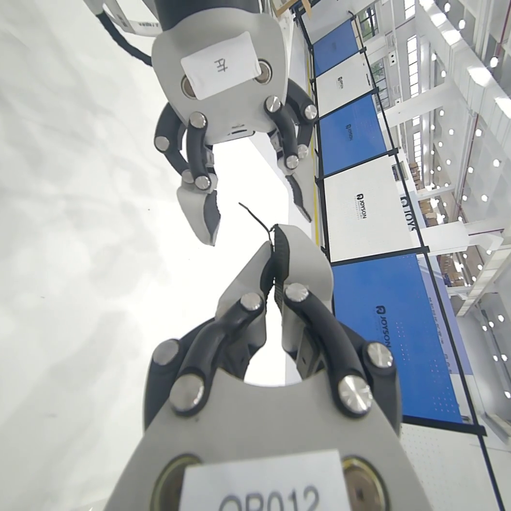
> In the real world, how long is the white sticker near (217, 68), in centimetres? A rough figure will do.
approx. 5 cm
